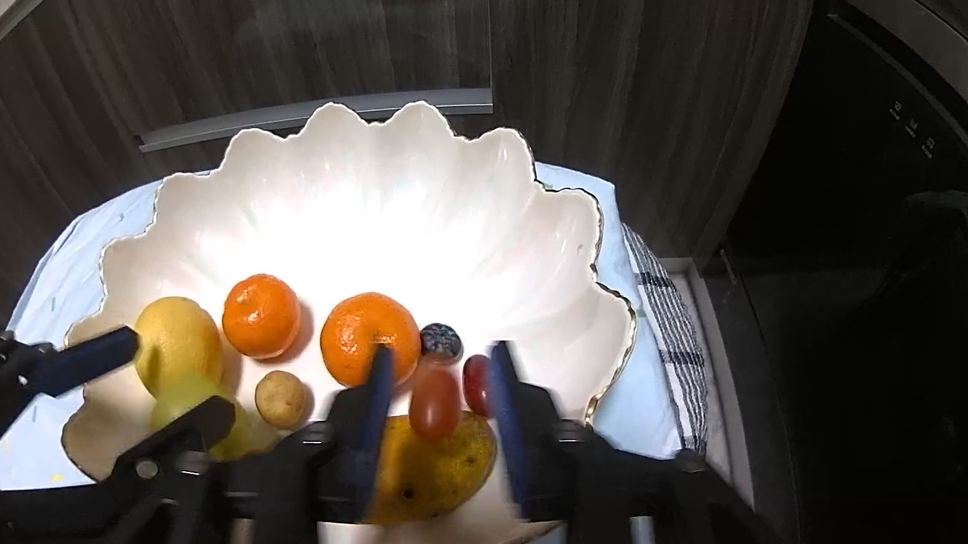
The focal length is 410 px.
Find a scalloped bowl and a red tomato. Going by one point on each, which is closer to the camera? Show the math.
Scalloped bowl: at (432, 218), depth ≈ 24.9 cm
Red tomato: at (435, 393), depth ≈ 14.7 cm
Compare the depths: 14.7 < 24.9
Answer: red tomato
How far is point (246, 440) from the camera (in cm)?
15.5
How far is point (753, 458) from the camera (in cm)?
44.3
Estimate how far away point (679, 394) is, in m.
0.176
